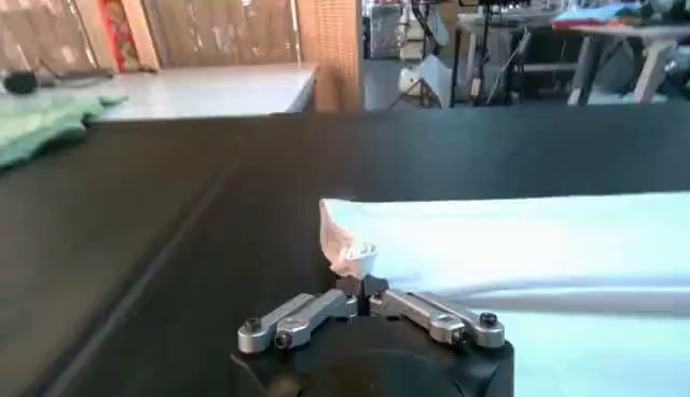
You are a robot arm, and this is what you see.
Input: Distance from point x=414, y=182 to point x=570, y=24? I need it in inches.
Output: About 76.2 in.
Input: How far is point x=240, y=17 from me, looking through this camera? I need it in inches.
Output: About 48.6 in.
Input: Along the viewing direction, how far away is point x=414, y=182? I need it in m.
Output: About 0.336 m.
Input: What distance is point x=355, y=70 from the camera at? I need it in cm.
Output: About 99.1 cm.
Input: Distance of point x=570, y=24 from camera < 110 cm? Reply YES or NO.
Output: NO.
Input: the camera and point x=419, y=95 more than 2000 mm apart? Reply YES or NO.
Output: YES.
